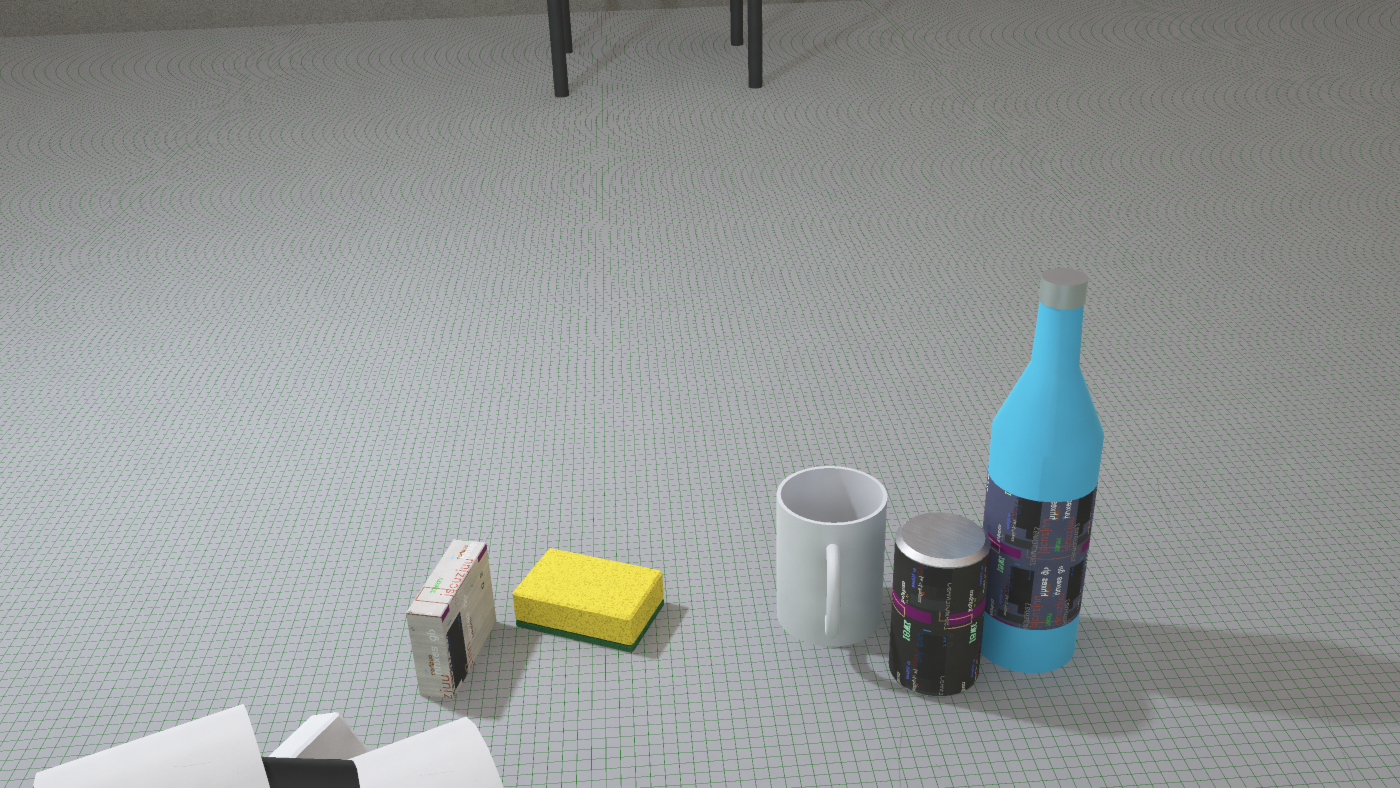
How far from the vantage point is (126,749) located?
0.471m

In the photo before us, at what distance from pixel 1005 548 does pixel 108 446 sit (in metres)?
0.904

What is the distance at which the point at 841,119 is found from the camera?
2.267 meters

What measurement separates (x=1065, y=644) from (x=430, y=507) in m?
0.572

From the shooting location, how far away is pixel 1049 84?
2441mm

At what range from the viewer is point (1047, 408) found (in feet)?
2.790

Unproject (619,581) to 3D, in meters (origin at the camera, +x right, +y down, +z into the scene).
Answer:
(-0.063, 0.148, 0.997)

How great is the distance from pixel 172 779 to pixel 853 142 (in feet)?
6.009

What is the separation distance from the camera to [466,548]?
3.176 feet

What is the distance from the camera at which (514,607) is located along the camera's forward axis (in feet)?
3.266

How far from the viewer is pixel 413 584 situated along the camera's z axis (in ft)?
3.474

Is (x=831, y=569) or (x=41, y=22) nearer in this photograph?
(x=831, y=569)

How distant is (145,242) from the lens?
180.8 cm

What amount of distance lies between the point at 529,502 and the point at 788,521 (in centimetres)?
31.8

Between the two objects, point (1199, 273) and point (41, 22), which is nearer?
point (1199, 273)

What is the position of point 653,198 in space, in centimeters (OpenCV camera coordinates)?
(-7.0, -29.6, 191.4)

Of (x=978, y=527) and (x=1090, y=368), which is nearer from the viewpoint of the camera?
(x=978, y=527)
